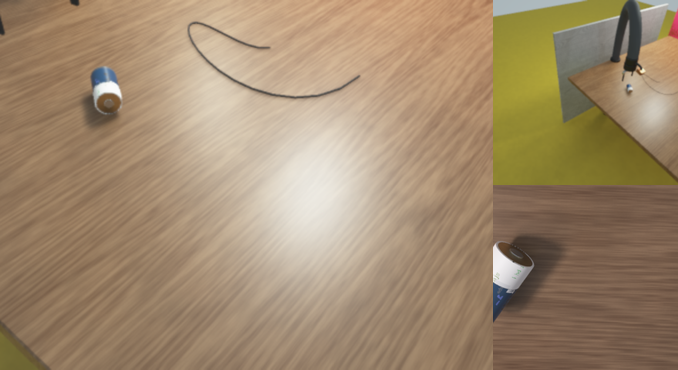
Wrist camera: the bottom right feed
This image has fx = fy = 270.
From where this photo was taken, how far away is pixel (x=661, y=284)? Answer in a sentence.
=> Pixel (x=661, y=284) sits 23.7 cm from the camera.
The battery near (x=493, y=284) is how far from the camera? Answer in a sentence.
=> The camera sees the battery near (x=493, y=284) at a depth of 20.1 cm.
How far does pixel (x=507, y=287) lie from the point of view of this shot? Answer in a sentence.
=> Measured from the camera, pixel (x=507, y=287) is 20.5 cm away.
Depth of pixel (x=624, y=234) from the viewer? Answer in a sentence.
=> Pixel (x=624, y=234) has a depth from the camera of 22.2 cm.
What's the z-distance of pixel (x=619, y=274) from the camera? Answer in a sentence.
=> Pixel (x=619, y=274) lies at roughly 23.4 cm from the camera.
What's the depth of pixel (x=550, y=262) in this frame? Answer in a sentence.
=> Along the camera's viewing axis, pixel (x=550, y=262) is 23.0 cm out.
